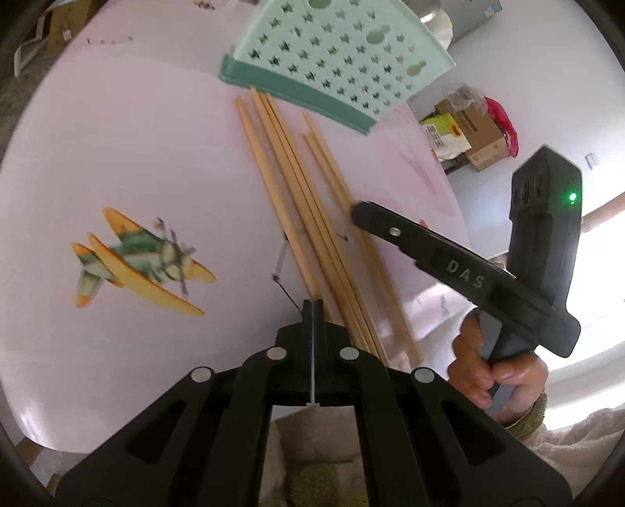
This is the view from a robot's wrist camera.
Of the mint-green perforated utensil holder at (332, 55) and the pink tablecloth at (137, 156), which sits deeper in the scene?
mint-green perforated utensil holder
For this image, is pixel (227, 246) less than 20 centimeters away from the camera? Return a boolean.
True
Which is closer to the camera if you compare pixel (275, 275) and pixel (349, 116)?
pixel (275, 275)
